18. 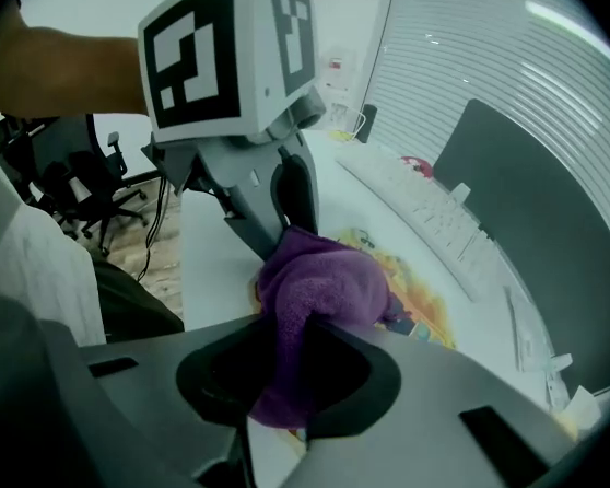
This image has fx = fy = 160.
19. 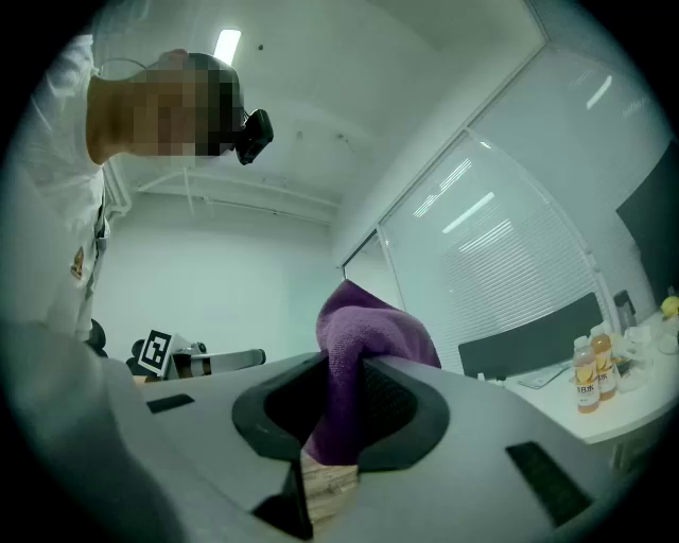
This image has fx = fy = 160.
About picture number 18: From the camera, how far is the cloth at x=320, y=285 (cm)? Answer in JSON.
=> {"value_cm": 11.3}
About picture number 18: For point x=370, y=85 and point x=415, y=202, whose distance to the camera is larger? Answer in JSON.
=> {"value": "point x=370, y=85"}
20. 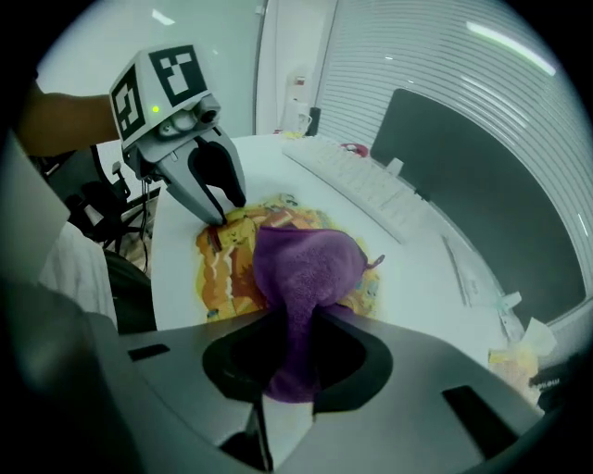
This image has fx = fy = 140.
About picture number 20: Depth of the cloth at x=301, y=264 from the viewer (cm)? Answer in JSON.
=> {"value_cm": 12.3}
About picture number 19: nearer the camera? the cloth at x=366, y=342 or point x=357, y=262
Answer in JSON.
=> {"value": "cloth at x=366, y=342"}
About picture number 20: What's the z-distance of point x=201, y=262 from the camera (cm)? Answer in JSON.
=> {"value_cm": 13.7}
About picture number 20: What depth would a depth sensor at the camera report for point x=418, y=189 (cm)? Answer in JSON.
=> {"value_cm": 31.9}
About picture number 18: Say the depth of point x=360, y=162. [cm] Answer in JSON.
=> {"value_cm": 30.0}
